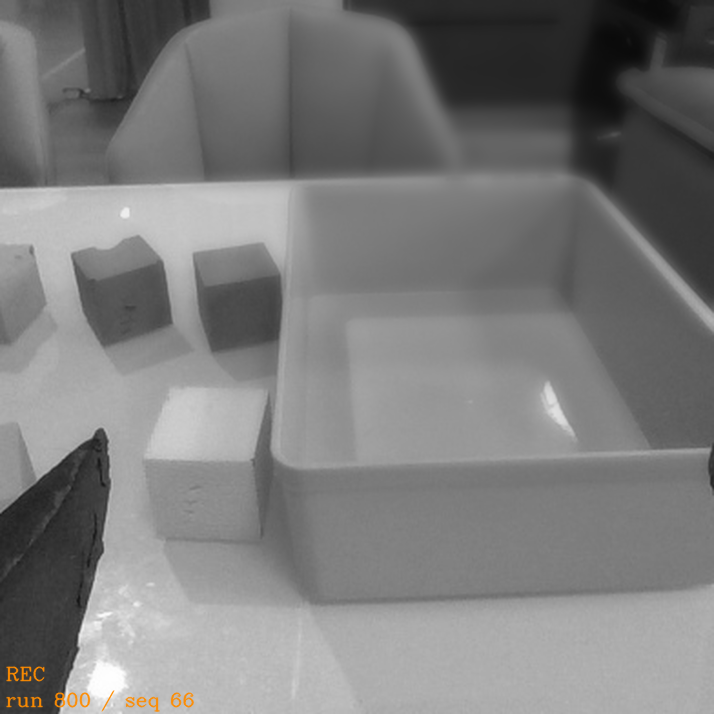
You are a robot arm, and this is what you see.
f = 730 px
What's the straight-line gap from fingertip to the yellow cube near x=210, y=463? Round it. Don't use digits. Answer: twelve inches
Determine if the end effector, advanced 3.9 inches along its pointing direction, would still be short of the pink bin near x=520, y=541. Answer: yes
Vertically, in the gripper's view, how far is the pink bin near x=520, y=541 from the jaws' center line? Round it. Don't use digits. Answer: eight inches down
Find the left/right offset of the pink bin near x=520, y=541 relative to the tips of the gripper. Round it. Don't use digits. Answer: three inches to the right
